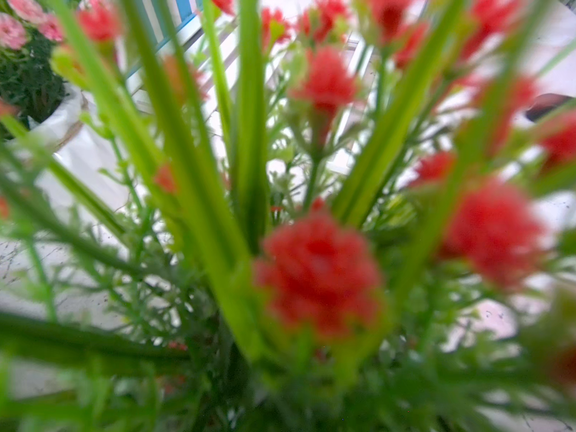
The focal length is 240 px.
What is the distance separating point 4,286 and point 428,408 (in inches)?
10.32

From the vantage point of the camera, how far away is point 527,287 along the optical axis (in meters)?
0.039

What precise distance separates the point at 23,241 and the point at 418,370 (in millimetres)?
260

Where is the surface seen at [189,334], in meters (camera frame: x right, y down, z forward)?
(-0.027, 0.030, 0.064)

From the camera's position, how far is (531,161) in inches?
1.70

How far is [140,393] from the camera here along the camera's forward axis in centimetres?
6.6

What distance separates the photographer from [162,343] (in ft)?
0.216

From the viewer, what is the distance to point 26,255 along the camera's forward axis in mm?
174

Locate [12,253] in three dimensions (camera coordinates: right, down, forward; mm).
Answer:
(-218, 28, 175)

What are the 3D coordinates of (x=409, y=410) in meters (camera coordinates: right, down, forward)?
(0.031, 0.047, 0.066)

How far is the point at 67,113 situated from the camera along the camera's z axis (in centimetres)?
13.8

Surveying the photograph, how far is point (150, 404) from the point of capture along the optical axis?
67 mm

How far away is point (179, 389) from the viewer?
79 mm

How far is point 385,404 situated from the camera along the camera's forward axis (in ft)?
0.217
